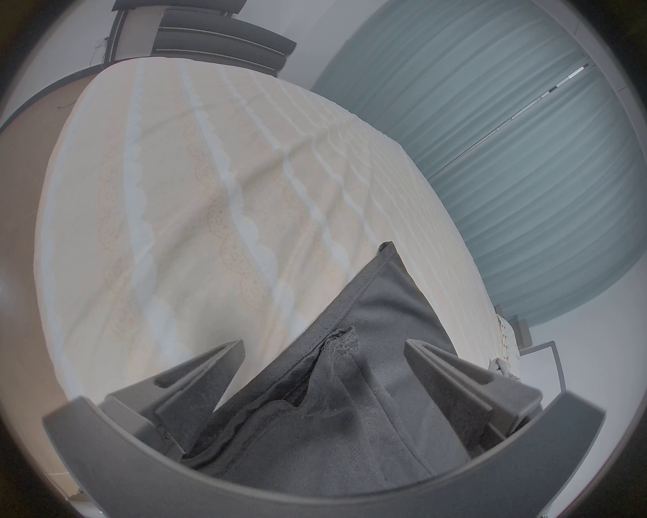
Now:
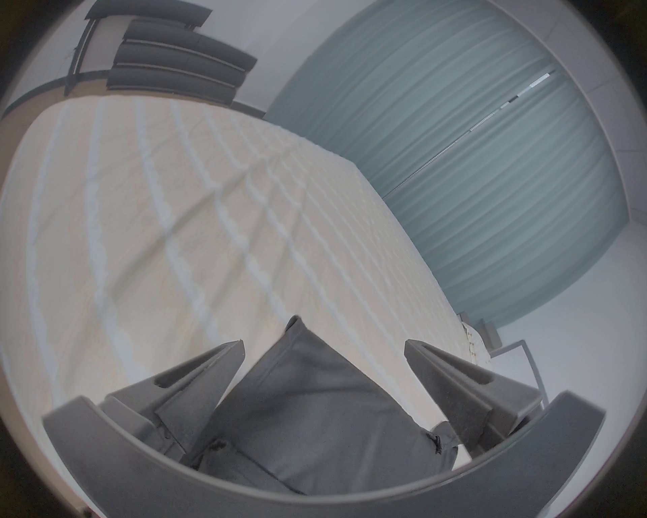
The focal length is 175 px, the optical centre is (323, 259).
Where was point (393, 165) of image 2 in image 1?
[437, 148]
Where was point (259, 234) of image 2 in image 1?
[346, 179]
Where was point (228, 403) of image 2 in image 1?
[343, 300]
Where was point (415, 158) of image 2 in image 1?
[459, 142]
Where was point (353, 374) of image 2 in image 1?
[426, 306]
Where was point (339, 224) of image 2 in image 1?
[399, 190]
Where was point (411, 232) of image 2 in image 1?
[453, 218]
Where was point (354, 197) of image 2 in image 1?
[405, 172]
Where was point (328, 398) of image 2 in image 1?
[411, 319]
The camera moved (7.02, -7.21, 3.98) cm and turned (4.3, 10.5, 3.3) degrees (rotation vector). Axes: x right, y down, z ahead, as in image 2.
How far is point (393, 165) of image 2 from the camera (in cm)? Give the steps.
In image 1: (437, 148)
Lens distortion: too large to triangulate
Depth by eye ≈ 127.1 cm
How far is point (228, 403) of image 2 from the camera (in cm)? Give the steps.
In image 1: (343, 300)
Lens distortion: too large to triangulate
Depth by eye ≈ 10.7 cm
